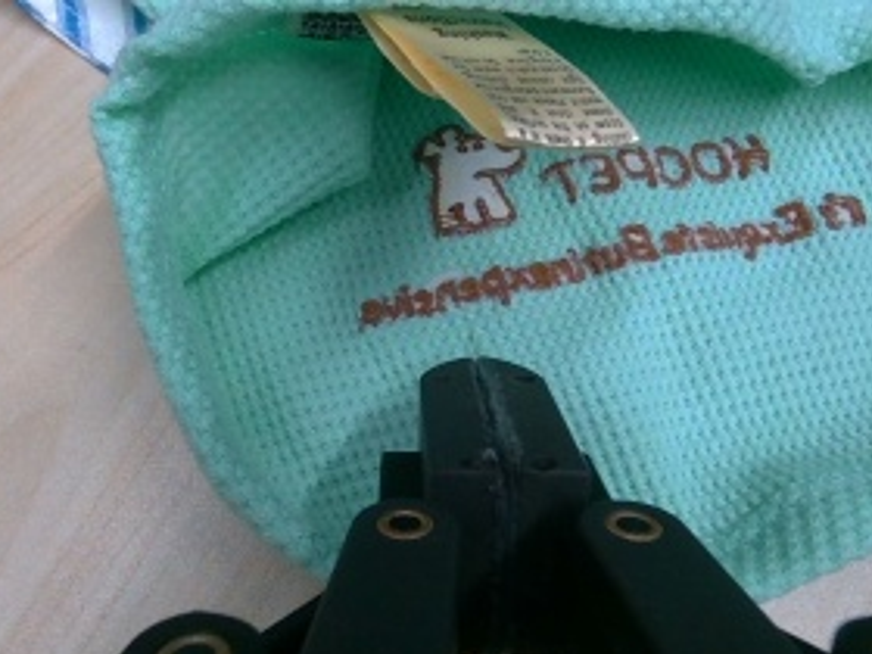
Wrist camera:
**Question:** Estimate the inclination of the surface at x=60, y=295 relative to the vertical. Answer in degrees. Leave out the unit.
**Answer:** 90

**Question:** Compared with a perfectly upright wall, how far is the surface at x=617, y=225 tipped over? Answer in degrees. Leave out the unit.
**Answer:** 89

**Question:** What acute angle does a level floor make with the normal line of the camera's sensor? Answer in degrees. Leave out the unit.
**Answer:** 67

